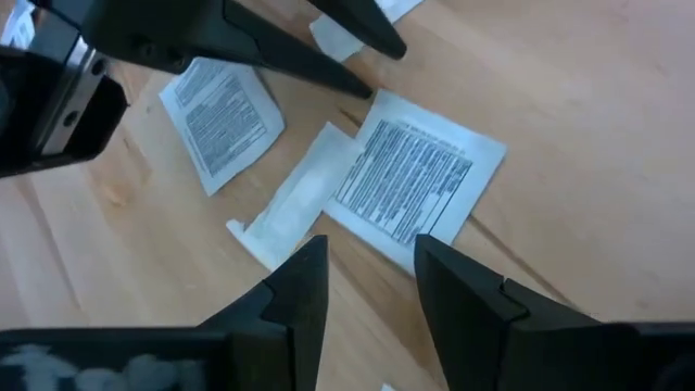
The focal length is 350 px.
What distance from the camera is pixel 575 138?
0.102 m

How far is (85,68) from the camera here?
0.362 ft

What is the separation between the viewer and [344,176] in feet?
0.440

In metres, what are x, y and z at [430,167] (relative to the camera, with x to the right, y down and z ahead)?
(0.029, -0.009, 0.120)

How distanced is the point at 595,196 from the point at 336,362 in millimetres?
96

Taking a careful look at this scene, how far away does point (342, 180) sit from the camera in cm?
13.4

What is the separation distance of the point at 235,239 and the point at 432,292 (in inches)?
3.61

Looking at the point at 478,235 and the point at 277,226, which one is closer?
the point at 478,235

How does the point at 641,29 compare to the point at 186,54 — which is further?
the point at 186,54

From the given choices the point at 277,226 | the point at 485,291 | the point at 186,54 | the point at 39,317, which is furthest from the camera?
the point at 39,317

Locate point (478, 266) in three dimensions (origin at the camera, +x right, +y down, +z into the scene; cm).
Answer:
(3.2, 1.7, 8.5)

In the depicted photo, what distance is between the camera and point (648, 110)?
95 millimetres

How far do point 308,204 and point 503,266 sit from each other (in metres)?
0.072

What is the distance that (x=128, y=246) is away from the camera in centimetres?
18.5

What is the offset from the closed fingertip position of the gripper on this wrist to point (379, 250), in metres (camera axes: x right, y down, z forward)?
(0.001, 0.001, 0.014)

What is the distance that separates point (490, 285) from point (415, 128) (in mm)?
65

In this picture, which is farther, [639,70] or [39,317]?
[39,317]

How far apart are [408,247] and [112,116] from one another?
12.6cm

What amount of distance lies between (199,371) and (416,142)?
0.103m

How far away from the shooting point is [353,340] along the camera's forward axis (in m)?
0.122

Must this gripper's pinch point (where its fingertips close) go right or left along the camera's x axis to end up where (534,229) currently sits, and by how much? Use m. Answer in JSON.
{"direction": "right", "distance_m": 0.045}

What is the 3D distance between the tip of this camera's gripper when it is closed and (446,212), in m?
0.026

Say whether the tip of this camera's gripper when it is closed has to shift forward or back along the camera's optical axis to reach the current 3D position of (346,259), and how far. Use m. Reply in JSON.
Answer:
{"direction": "forward", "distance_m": 0.019}

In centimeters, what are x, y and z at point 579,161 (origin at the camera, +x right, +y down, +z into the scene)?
(6.7, -1.0, 10.1)

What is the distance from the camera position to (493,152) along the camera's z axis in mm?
112

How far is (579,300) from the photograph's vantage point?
95 mm

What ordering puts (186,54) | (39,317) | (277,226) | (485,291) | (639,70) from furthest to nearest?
(39,317), (277,226), (186,54), (639,70), (485,291)
